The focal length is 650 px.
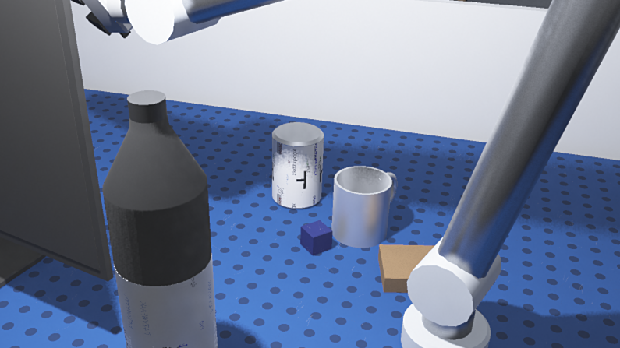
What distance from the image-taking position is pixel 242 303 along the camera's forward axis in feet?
2.541

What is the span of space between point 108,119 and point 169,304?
2.392ft

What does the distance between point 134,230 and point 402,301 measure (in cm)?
37.5

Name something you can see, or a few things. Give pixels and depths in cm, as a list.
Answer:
- cube [316, 237]: 84.8 cm
- mug [362, 210]: 85.0 cm
- bottle [161, 247]: 53.8 cm
- can [297, 165]: 91.9 cm

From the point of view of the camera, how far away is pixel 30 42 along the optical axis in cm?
56.8

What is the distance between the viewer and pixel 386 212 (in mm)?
872

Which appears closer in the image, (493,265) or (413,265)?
(493,265)

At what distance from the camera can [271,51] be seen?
122.2 centimetres

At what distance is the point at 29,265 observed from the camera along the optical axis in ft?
2.677

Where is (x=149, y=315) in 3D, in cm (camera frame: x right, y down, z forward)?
(-14.2, 12.5, 57.3)

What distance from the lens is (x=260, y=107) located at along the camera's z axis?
1284 millimetres

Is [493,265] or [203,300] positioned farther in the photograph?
[493,265]

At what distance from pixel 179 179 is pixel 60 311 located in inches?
12.97

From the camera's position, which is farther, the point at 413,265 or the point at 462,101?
the point at 462,101

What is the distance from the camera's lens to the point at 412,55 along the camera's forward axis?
3.791ft

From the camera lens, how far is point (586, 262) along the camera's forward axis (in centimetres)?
86.4

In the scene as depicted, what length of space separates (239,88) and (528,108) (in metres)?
0.817

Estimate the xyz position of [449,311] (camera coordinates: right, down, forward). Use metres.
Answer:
(0.138, 0.135, 0.646)
